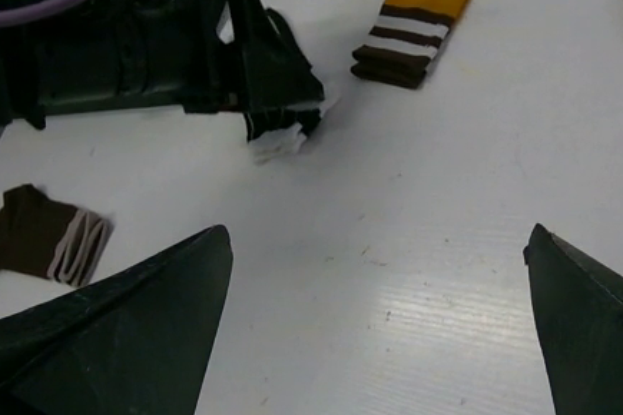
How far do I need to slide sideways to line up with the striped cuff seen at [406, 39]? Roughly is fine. right 1 cm
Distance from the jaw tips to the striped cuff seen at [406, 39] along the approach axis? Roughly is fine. 30 cm
